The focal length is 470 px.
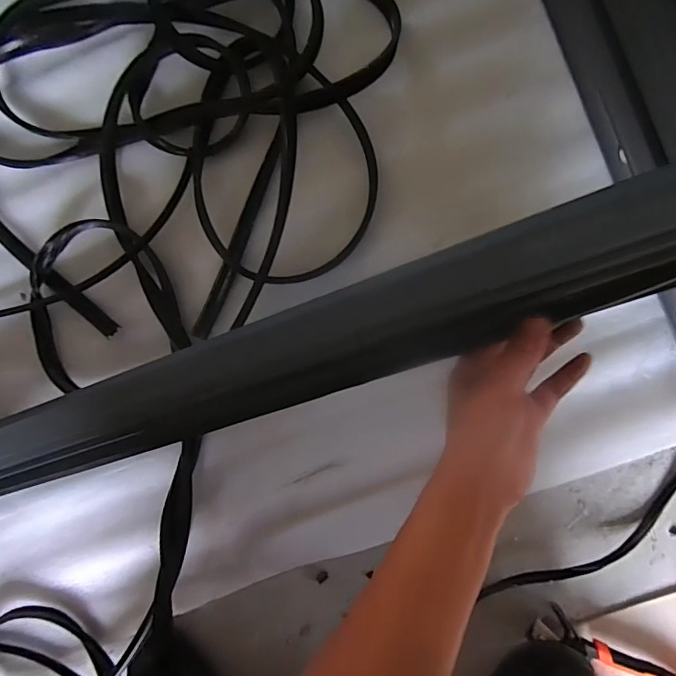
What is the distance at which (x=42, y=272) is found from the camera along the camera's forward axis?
1.729ft

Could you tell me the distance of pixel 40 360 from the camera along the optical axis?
1.749 ft

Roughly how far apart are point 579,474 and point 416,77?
0.451m

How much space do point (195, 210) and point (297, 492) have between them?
32.2cm

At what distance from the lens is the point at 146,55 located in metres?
0.522

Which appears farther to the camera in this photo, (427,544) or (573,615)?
(573,615)

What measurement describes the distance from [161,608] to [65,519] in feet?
0.528

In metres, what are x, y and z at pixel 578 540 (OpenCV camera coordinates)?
(0.248, 0.208, 0.478)

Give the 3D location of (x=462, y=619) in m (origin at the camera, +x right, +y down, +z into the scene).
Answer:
(0.076, 0.172, 0.287)

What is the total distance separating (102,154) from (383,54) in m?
0.326

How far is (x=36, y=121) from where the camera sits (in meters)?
0.547

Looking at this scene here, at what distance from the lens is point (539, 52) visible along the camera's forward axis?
0.486 meters

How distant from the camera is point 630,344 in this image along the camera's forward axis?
472 mm

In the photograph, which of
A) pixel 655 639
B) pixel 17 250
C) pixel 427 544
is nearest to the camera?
pixel 427 544

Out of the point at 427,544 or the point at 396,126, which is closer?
the point at 427,544

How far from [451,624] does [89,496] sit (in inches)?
16.29

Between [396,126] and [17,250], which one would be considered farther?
[17,250]

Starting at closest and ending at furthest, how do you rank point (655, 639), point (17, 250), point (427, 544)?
point (427, 544) → point (655, 639) → point (17, 250)

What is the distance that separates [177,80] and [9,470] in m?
0.457

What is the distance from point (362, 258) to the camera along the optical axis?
0.500 metres

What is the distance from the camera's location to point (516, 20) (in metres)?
0.489

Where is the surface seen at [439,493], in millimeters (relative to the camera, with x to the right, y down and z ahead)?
(65, 99, 297)

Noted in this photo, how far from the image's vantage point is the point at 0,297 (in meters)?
0.574
